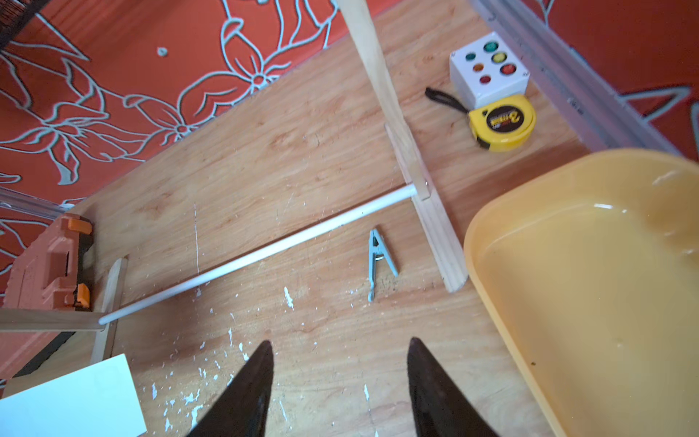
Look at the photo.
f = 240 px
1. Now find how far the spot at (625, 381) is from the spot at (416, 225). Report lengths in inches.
7.8 inches.
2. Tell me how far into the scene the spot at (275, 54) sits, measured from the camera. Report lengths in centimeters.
50.7 centimeters.
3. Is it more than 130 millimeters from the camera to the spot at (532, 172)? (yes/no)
Yes.
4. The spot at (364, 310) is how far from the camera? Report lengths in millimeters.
286 millimeters.
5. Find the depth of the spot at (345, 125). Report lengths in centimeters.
39.5 centimeters.
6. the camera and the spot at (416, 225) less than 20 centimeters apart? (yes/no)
No.
